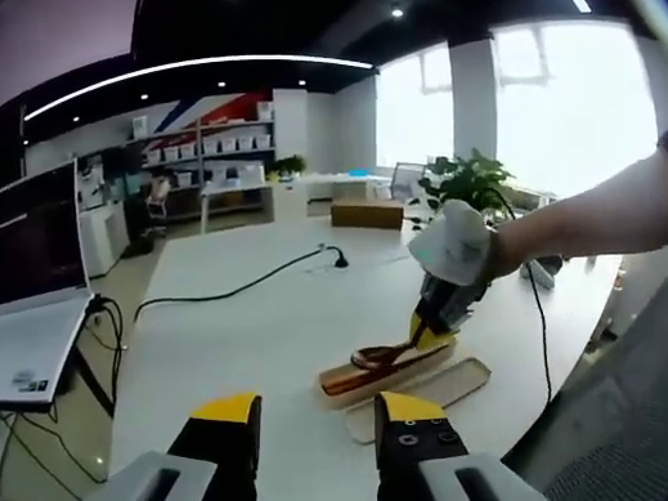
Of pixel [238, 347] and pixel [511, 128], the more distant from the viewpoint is pixel [511, 128].
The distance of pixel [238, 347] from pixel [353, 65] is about 551.1 centimetres.
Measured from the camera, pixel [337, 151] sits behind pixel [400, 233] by 516.0 centimetres.
